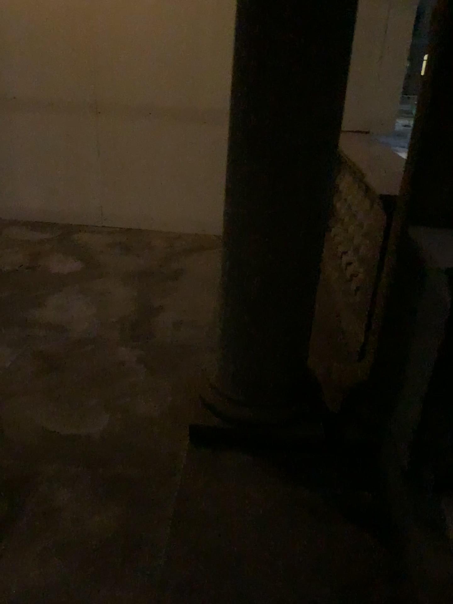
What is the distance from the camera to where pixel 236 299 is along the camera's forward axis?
199cm

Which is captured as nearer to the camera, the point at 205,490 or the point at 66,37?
the point at 205,490

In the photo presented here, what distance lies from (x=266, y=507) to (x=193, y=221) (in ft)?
10.9

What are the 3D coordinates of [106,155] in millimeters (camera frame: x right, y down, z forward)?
(-1100, -1287, 4609)

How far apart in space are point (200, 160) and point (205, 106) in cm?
47

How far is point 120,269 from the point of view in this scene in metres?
3.93

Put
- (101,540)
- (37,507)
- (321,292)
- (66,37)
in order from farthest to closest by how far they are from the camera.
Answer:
1. (66,37)
2. (321,292)
3. (37,507)
4. (101,540)

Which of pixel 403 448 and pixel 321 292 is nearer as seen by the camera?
pixel 403 448

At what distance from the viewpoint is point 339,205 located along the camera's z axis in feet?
12.7

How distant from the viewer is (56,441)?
6.90ft

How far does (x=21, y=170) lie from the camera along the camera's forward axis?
4.73m

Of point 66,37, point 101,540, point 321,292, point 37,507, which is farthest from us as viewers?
point 66,37

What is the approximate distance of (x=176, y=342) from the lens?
2.91m

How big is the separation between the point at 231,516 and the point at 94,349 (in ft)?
4.44

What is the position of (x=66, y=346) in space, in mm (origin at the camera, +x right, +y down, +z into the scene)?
(-896, 289, 2809)

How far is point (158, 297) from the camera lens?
347 centimetres

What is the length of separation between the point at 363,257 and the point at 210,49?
86.9 inches

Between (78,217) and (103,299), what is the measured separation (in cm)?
179

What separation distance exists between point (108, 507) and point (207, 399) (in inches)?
24.0

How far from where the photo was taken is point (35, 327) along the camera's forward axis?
2.99 meters

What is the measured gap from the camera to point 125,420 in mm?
2254

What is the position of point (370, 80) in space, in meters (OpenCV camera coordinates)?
(1.19, -1.77, 4.11)
